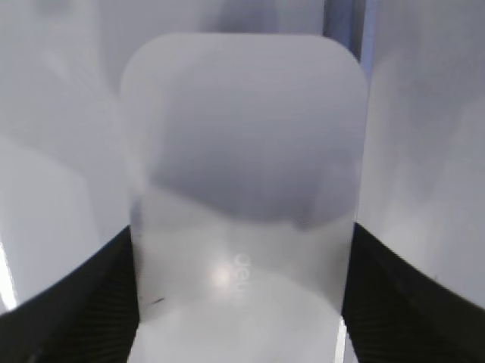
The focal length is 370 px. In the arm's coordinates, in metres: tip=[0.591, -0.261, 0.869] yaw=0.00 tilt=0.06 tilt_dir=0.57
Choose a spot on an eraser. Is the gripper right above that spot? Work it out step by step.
Eraser: pixel (242, 173)
Where the gripper would land: (240, 245)
Offset right in the image ≈ -0.001 m
Offset up in the image ≈ 0.032 m
Image right, in the arm's axes = (cos(yaw), sin(yaw)) = (cos(0.00), sin(0.00)) = (1.000, 0.000)
Image up, in the arm's axes = (-sin(yaw), cos(yaw)) = (0.000, 1.000)
Move = offset right × image right + offset up × image up = -0.001 × (1.000, 0.000) + 0.032 × (0.000, 1.000) = (-0.001, 0.032) m
Target = tip + move = (0.591, -0.261) + (-0.001, 0.032) = (0.590, -0.229) m
Length of the move = √((-0.001)² + 0.032²) = 0.032 m
Lined up (within 0.02 m)? 0.032 ≥ 0.02, so no
